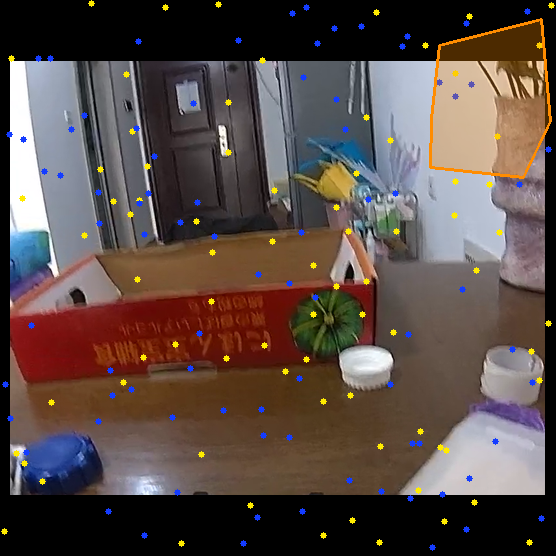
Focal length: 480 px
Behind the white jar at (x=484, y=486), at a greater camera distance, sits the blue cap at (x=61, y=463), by 67 mm.
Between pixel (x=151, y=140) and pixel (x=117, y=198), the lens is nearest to pixel (x=117, y=198).
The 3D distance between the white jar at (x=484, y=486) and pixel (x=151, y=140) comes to 4919 mm.
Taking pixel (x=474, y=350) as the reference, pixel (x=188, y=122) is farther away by 4234 mm.
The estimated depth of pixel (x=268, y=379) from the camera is 378 mm.
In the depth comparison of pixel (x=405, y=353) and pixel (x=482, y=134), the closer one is pixel (x=405, y=353).
